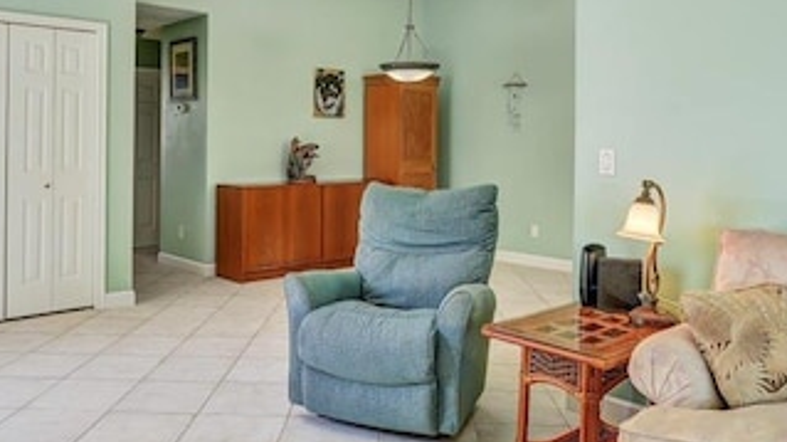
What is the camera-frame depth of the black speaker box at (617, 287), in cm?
282.4
